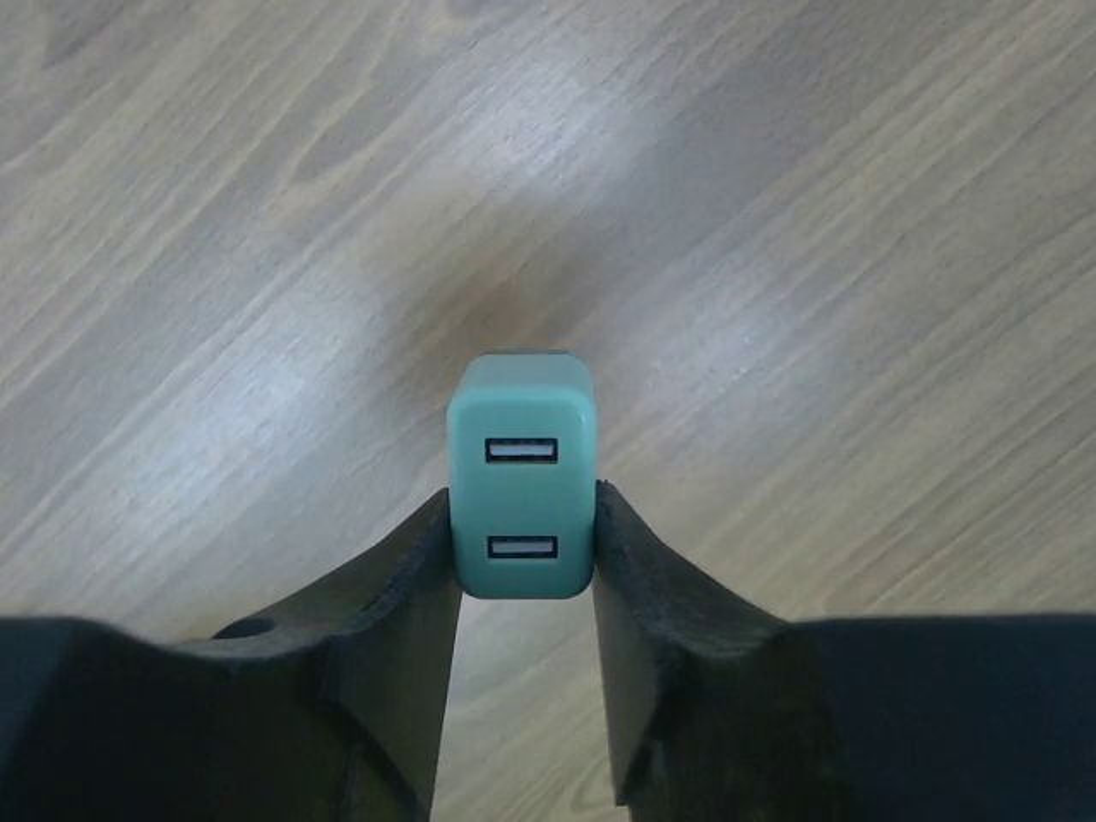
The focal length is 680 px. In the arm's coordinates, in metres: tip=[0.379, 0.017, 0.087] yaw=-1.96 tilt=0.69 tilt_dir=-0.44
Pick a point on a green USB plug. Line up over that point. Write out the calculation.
Green USB plug: at (523, 497)
Where the gripper would land: (527, 503)
Gap right in the image: about -0.001 m
Gap up in the image: about 0.009 m
Image right, in the arm's axes = (cos(yaw), sin(yaw)) = (cos(-1.96), sin(-1.96)) = (-0.379, -0.925)
Image up, in the arm's axes = (-sin(yaw), cos(yaw)) = (0.925, -0.379)
Move = gap right * image right + gap up * image up = -0.001 * (-0.379, -0.925) + 0.009 * (0.925, -0.379) = (0.009, -0.002) m
New position = tip + move = (0.379, 0.017) + (0.009, -0.002) = (0.388, 0.015) m
Distance to move = sqrt(0.009^2 + (-0.002)^2) = 0.009 m
Already lined up (within 0.02 m)? 0.009 < 0.02, so yes
